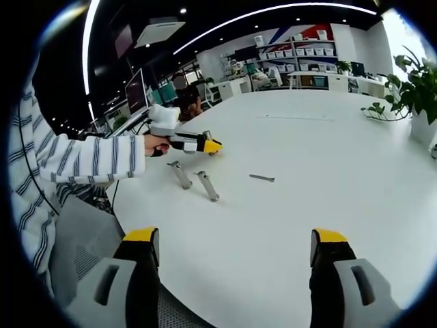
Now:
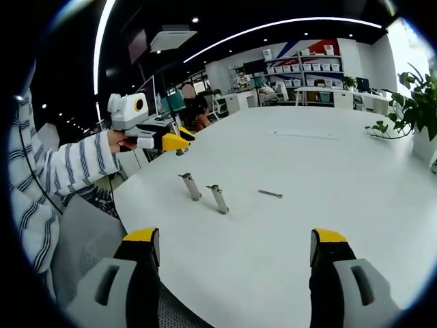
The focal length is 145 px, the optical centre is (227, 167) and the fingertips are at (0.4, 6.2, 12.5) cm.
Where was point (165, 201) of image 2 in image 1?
[156, 192]
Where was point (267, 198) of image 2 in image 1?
[259, 183]
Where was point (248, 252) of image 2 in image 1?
[240, 241]
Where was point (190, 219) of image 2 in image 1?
[181, 209]
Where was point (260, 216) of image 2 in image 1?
[252, 202]
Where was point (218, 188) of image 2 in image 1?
[205, 175]
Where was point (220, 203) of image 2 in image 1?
[209, 190]
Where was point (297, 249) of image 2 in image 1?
[292, 238]
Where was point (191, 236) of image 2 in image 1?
[182, 226]
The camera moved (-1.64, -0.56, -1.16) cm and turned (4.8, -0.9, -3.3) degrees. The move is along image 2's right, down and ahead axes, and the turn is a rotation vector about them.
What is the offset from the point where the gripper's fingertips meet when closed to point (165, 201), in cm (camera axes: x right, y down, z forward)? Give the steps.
Same point in image 1: (156, 192)
Lens distortion: small
Corrected for the turn = (156, 192) rotated by (-4.8, 0.9, 3.3) degrees = (156, 200)
Parallax in x = 156 - 165 = -9 px, too small to triangulate
Depth by eye ~ 33.8 cm
Right of the camera ~ -15.8 cm
Down from the camera ~ 8.7 cm
Offset = (right, down, depth) - fingertips = (-15.8, 8.7, 33.8) - (0.4, 6.2, 12.5) = (-16.2, 2.5, 21.3) cm
Is that point where the fingertips would close? no
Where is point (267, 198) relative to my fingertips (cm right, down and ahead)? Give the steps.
Same point in image 1: (259, 183)
Lens distortion: small
Corrected for the turn = (259, 183) rotated by (-4.8, 0.9, 3.3) degrees = (260, 197)
Parallax in x = 260 - 267 = -7 px, too small to triangulate
Depth by eye ~ 27.0 cm
Right of the camera ~ 7.8 cm
Down from the camera ~ 6.2 cm
Offset = (right, down, depth) - fingertips = (7.8, 6.2, 27.0) - (0.4, 6.2, 12.5) = (7.4, 0.0, 14.5) cm
Is that point where the fingertips would close? no
